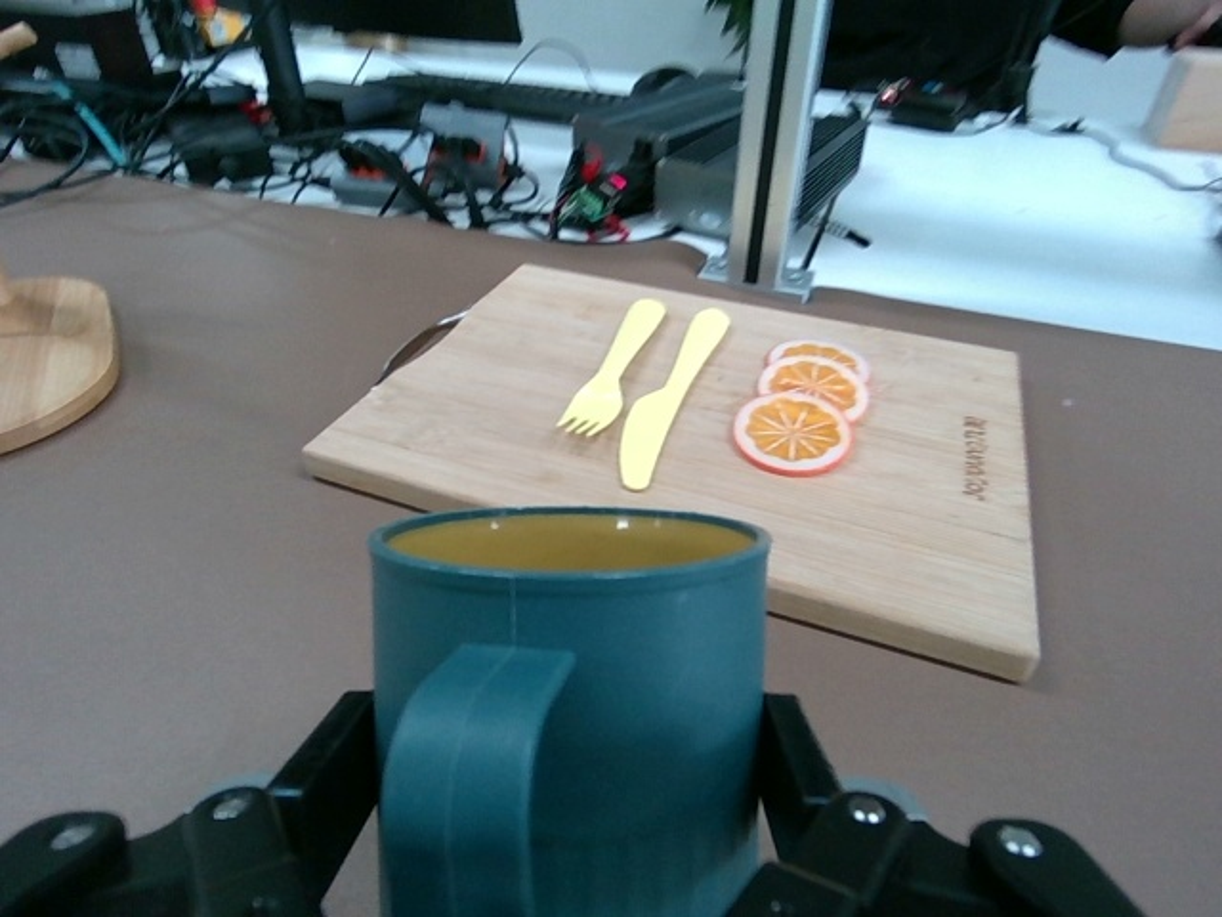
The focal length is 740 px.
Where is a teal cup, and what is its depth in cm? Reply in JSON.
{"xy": [569, 654], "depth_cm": 10.6}
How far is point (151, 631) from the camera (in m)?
0.29
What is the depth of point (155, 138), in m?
0.79
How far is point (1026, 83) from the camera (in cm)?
95.7
